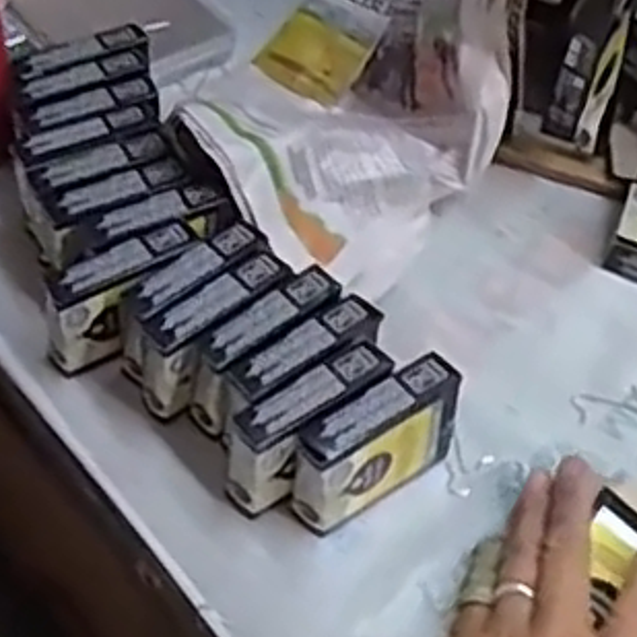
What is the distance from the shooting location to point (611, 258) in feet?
1.945

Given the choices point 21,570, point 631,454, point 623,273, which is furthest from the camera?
point 21,570

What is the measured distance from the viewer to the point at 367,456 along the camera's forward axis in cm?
47.2

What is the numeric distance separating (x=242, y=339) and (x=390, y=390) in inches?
2.61

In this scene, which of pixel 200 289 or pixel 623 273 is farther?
pixel 623 273

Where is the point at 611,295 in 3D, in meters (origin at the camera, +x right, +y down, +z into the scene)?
(0.149, -0.012, 0.596)

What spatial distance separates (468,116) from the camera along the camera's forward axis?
614 mm

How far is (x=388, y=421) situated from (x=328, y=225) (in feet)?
0.465

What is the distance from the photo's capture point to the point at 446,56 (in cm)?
61.5

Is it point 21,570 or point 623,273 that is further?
point 21,570

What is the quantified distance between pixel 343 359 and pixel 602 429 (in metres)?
0.136

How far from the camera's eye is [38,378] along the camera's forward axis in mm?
547

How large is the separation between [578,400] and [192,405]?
0.181 meters

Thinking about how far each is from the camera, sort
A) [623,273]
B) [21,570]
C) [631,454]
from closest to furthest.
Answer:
1. [631,454]
2. [623,273]
3. [21,570]

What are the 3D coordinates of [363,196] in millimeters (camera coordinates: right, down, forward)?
(23, -63, 592)

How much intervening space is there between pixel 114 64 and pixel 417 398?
255 millimetres

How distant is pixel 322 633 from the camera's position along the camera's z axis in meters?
0.475

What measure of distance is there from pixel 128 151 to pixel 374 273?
136mm

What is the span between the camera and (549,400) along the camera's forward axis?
1.794ft

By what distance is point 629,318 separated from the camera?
23.09 inches

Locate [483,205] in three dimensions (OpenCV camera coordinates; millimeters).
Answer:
(89, -62, 625)

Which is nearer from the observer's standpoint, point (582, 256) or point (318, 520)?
point (318, 520)

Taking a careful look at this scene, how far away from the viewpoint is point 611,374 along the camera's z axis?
563 mm
